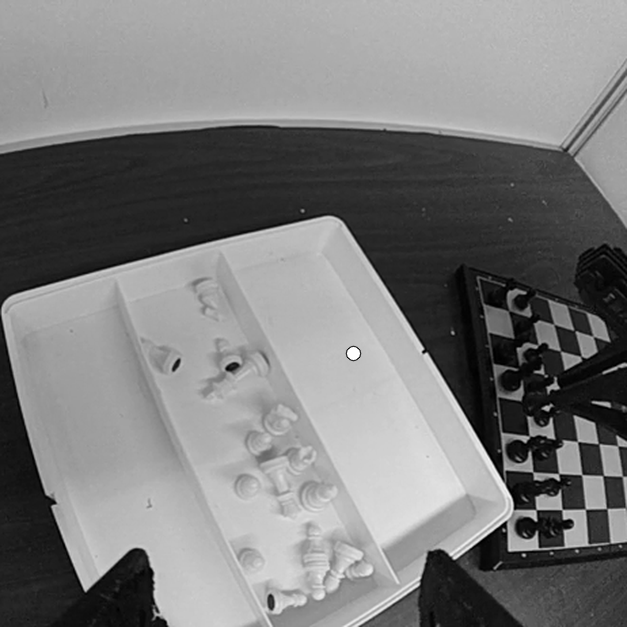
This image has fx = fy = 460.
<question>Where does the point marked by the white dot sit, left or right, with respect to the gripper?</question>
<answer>Right</answer>
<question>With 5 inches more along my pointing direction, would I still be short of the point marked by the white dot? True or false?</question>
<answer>True</answer>
